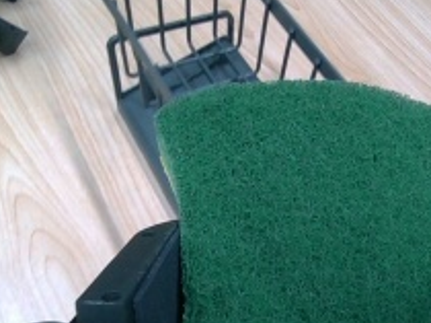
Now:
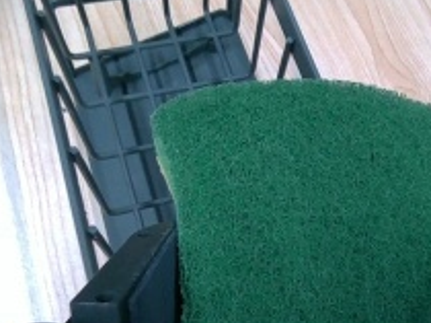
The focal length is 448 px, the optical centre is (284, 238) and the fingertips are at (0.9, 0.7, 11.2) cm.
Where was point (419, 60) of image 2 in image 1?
[366, 61]
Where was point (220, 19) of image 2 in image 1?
[224, 42]
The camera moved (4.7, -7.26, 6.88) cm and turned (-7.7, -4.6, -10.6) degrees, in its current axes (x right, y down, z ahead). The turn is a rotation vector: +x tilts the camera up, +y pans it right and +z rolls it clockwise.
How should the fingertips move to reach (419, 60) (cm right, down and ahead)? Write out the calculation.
Same point in image 1: (366, 61)
Lens distortion: small
With the camera's turn undone = (366, 61) rotated by (7.7, 4.6, 10.6) degrees = (450, 6)
Shift in y = 6 - 60 = -54 px
Pixels from centre = 6 - 238 = -232 px
Depth = (focal length × move down - pixels from centre × move ahead) / shift = (448 × (-7.26) - (-232) × 6.88) / (-54) = (-3252.48 - (-1596.16)) / (-54) = -1656.32 / (-54) = 30.7 cm
Right of the camera = (x - centre x) × depth / focal length = (419 - 284) × 30.7 / 448 = 9.3 cm
Down from the camera = (y - centre y) × depth / focal length = (60 - 238) × 30.7 / 448 = -12.2 cm
From the fingertips = (right, down, depth) - fingertips = (9.3, -12.2, 30.7) - (0.9, 0.7, 11.2) = (8.4, -12.9, 19.5) cm
Is that point where the fingertips would close? no
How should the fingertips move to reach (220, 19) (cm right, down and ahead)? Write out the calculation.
Same point in image 1: (224, 42)
Lens distortion: small
With the camera's turn undone = (224, 42) rotated by (7.7, 4.6, 10.6) degrees = (302, -38)
Shift in x = 302 - 220 = 82 px
Pixels from centre = 302 - 284 = 18 px
Depth = (focal length × move right - pixels from centre × move ahead) / shift = (448 × 4.7 - 18 × 6.88) / 82 = (2105.6 - 123.84) / 82 = 1981.76 / 82 = 24.2 cm
Right of the camera = (x - centre x) × depth / focal length = (220 - 284) × 24.2 / 448 = -3.5 cm
Down from the camera = (y - centre y) × depth / focal length = (19 - 238) × 24.2 / 448 = -11.8 cm
From the fingertips = (right, down, depth) - fingertips = (-3.5, -11.8, 24.2) - (0.9, 0.7, 11.2) = (-4.4, -12.5, 13.0) cm
Is that point where the fingertips would close? no
